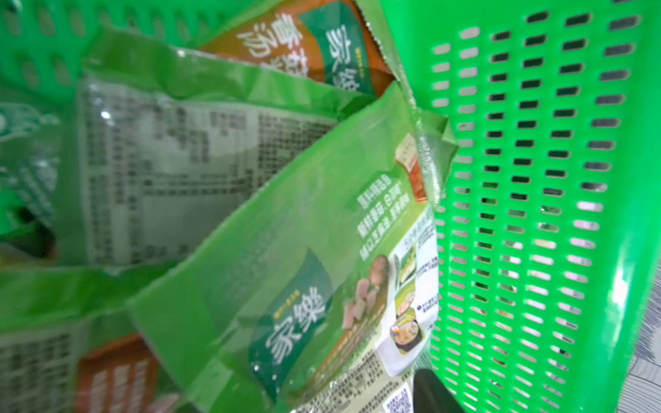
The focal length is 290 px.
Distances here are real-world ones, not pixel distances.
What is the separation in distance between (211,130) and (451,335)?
0.541 feet

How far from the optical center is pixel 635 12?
0.314ft

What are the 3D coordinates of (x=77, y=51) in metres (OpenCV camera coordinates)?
(-0.069, -0.039, 0.082)

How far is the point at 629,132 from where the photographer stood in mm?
103

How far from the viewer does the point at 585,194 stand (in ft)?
0.376

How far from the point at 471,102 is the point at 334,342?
0.377 feet

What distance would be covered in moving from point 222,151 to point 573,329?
157 mm

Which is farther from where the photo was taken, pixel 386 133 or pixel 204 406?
pixel 386 133

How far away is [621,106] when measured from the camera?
0.338 feet

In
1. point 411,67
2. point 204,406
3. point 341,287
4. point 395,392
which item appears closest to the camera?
point 204,406

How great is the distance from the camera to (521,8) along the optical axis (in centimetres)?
11.3

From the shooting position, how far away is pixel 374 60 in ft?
0.402

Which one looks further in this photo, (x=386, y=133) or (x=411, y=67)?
(x=411, y=67)

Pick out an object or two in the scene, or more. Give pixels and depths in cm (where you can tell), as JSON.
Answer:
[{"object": "green plastic mesh basket", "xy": [554, 191]}, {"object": "glossy green condiment packets", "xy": [303, 283], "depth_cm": 7.7}]

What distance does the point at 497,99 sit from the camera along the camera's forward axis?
0.424ft

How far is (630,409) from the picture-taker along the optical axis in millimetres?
415

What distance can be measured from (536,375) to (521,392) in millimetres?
14

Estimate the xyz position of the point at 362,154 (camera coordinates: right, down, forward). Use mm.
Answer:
(10, -15, 96)
